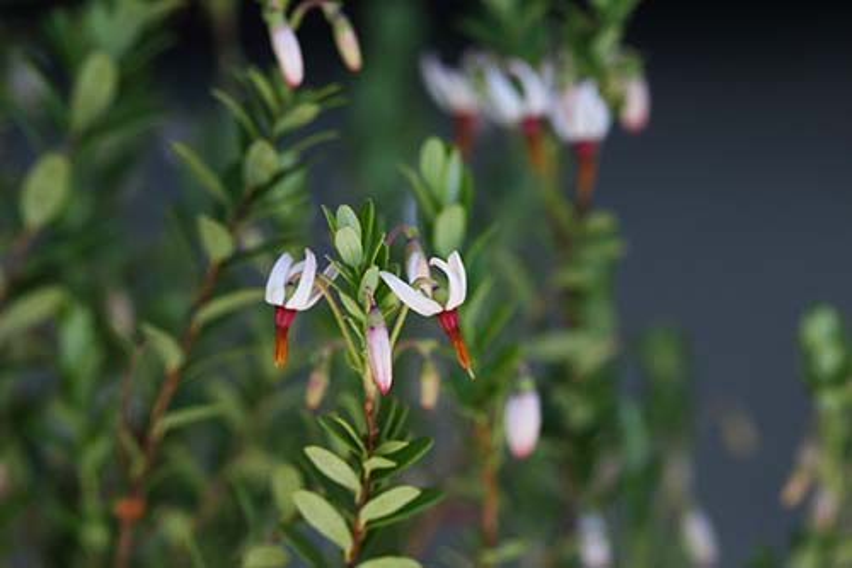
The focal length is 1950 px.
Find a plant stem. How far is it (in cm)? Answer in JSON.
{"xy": [365, 473], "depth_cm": 18.2}
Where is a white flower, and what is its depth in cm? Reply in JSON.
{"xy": [433, 306], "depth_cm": 17.6}
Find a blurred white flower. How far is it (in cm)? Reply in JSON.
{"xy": [292, 294], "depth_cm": 18.3}
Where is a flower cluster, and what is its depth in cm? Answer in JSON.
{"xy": [532, 99], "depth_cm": 24.2}
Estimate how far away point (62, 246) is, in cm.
24.3
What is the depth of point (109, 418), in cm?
24.1
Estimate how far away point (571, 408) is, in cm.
25.3
